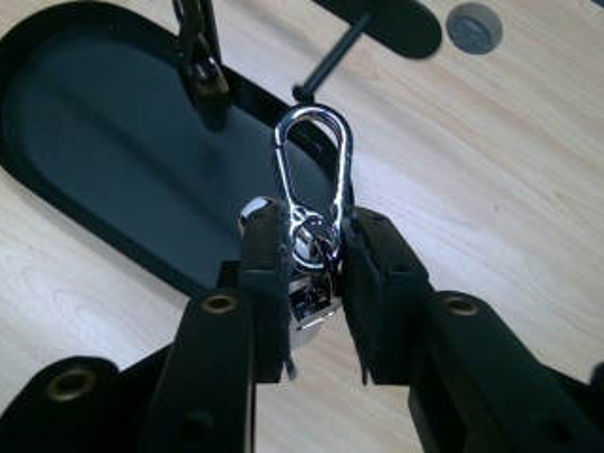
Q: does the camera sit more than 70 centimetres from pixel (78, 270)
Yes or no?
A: no
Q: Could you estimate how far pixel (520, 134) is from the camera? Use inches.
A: 13.7 inches
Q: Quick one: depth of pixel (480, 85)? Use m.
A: 0.351 metres
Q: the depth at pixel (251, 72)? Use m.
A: 0.333 metres
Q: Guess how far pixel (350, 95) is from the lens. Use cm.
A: 33.8 centimetres
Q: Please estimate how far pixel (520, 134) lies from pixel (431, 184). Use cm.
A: 8.9 centimetres
